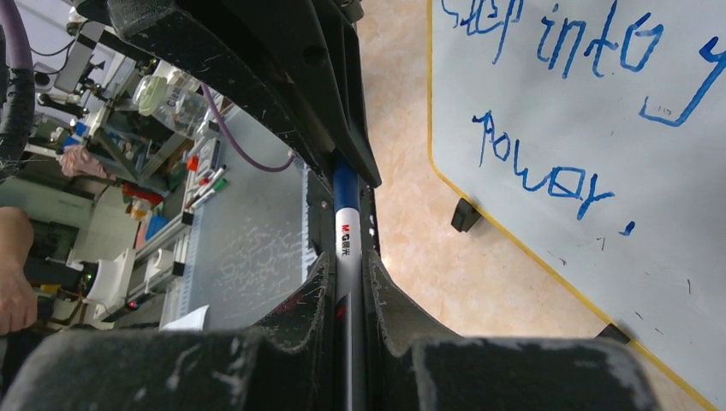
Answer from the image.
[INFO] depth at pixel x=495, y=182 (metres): 0.291
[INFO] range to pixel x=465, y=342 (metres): 0.034
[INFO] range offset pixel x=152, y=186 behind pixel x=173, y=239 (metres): 3.118
